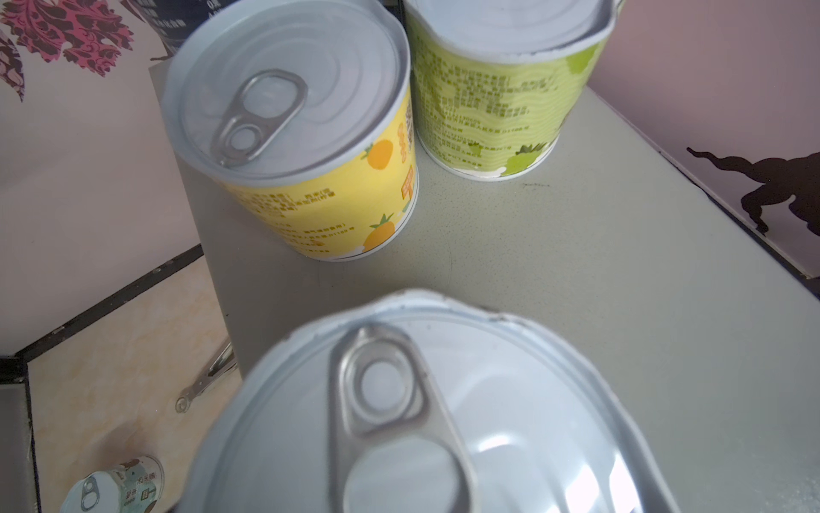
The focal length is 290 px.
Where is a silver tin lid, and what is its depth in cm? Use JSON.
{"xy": [288, 75], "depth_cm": 8.7}
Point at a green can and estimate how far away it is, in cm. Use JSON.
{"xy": [505, 57], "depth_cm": 8.3}
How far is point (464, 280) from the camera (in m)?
0.12
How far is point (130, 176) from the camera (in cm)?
40.7
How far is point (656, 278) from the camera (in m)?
0.12
